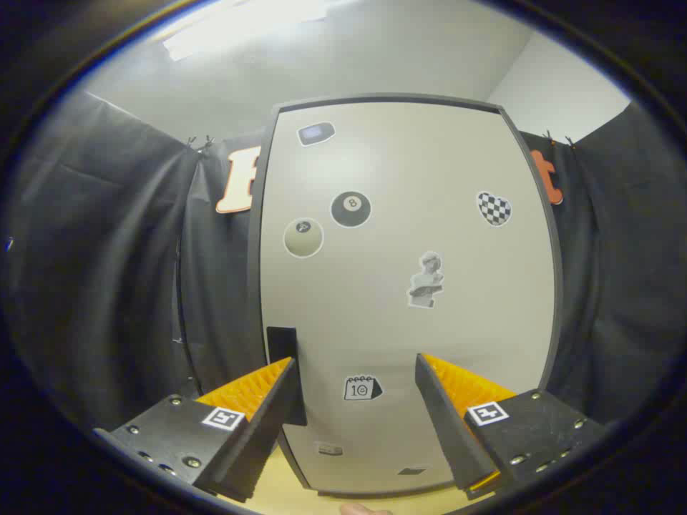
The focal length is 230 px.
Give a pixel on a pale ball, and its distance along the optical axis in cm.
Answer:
(303, 237), 23.9 cm

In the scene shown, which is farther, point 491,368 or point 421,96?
point 421,96

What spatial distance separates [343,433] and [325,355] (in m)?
0.117

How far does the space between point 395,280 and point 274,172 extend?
0.667 ft

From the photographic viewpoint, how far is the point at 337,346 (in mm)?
212

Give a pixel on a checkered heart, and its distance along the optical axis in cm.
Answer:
(493,209), 21.7 cm

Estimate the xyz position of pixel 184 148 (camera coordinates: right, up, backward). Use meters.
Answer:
(-0.689, 0.540, -0.726)

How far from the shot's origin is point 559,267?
18.4 cm

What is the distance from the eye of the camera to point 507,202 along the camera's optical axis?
215 millimetres

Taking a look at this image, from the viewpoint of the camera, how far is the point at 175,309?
663 millimetres

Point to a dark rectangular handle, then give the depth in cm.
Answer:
[283,346], 21.4 cm

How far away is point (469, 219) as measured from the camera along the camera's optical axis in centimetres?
21.8

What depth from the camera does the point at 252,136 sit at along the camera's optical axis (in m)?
0.840

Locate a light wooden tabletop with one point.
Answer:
(285,491)

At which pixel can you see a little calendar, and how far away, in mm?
[361,388], 200 mm

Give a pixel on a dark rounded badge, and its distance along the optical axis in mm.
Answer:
[315, 134], 271 mm

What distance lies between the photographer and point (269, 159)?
0.888 feet

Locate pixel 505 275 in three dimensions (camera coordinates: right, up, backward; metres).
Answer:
(0.167, -0.019, -0.201)

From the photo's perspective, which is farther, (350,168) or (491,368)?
(350,168)

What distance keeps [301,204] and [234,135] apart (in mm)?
981

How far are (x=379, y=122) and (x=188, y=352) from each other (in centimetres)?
93.1

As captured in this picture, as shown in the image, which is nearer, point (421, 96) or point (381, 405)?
point (381, 405)

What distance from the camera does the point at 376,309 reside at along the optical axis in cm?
21.4
